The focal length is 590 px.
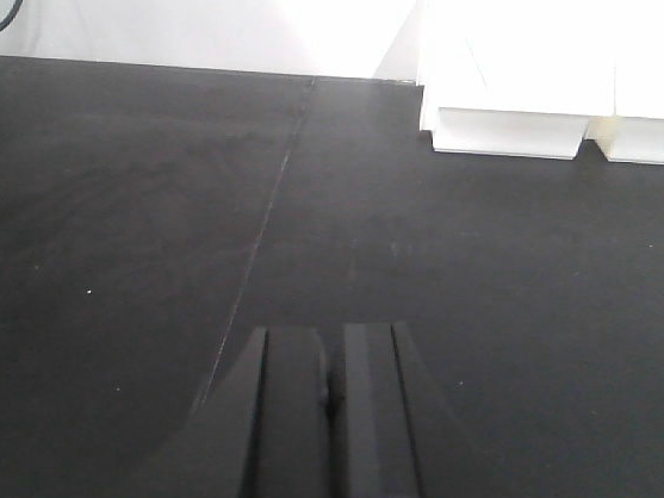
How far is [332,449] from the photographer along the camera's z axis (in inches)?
3.29

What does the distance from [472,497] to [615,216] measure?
45.1 cm

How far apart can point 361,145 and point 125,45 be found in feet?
1.240

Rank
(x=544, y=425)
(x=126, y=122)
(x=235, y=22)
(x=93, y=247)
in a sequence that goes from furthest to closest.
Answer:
(x=235, y=22), (x=126, y=122), (x=93, y=247), (x=544, y=425)

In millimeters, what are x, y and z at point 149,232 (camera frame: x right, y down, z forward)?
(-132, -12, 423)

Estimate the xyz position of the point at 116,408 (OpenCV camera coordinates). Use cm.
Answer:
(-10.7, 7.8, 29.4)

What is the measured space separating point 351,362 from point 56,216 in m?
0.399

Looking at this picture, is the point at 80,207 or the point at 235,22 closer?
the point at 80,207

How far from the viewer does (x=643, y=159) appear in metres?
0.540

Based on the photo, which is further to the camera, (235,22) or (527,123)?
(235,22)

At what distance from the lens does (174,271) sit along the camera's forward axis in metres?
0.387

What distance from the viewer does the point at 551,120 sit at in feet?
1.692

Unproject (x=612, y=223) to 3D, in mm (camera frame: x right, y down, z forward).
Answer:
(216, -20, 457)

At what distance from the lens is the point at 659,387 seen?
32.4 centimetres

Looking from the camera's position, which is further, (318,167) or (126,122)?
(126,122)

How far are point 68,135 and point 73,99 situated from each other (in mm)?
93

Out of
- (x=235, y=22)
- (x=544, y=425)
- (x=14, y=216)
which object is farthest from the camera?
(x=235, y=22)

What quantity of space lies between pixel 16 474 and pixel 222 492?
9.56 inches

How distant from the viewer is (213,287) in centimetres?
37.4

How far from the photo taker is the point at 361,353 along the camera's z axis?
0.331ft

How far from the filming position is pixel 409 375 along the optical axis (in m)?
0.096

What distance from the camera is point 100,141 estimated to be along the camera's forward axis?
0.545 metres

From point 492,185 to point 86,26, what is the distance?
54.9cm
